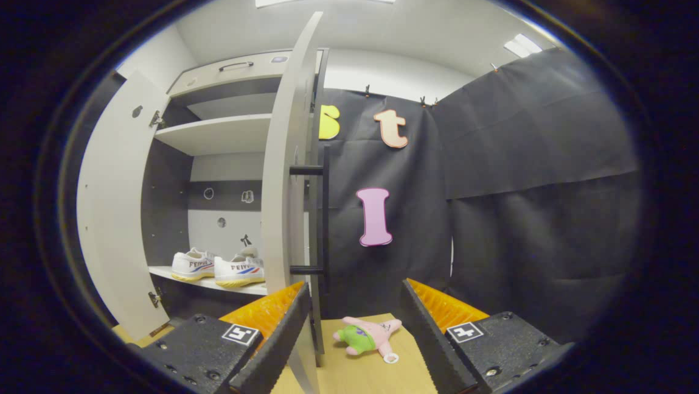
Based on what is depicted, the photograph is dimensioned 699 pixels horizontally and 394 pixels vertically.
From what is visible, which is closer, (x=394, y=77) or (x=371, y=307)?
(x=371, y=307)

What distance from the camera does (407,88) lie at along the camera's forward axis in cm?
118.3

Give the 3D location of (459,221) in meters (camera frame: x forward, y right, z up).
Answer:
(0.968, 0.621, -0.151)

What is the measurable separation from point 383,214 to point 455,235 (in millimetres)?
465

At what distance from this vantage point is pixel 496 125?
0.706 meters

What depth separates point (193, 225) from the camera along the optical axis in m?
0.572

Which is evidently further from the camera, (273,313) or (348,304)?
(348,304)

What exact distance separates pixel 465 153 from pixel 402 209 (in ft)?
1.700

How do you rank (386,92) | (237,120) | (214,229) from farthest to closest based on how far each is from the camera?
(386,92), (214,229), (237,120)

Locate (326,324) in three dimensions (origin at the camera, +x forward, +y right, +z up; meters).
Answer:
(0.732, -0.110, -0.681)

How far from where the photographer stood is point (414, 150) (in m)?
1.075

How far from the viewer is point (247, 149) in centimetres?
61.7

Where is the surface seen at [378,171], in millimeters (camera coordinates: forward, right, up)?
(1022, 156, 156)

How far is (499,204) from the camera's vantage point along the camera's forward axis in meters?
0.732

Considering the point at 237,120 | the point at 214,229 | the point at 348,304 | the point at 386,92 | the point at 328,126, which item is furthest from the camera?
the point at 386,92

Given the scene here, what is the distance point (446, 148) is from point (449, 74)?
3.741 feet

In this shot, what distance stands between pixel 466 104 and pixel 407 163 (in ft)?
1.884

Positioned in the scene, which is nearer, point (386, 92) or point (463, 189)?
point (463, 189)

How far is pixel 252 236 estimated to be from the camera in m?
0.620

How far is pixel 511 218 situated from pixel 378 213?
683 mm

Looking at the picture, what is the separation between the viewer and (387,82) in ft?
3.812

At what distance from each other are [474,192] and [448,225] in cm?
27.6

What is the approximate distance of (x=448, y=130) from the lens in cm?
102.4
